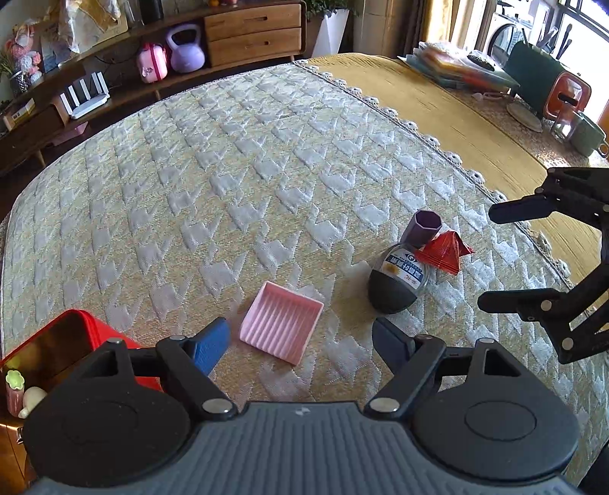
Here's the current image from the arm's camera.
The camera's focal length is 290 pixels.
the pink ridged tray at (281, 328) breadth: 4 cm
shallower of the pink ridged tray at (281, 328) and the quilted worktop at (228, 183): The pink ridged tray
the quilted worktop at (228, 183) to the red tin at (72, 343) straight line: 19 cm
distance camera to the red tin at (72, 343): 13 cm
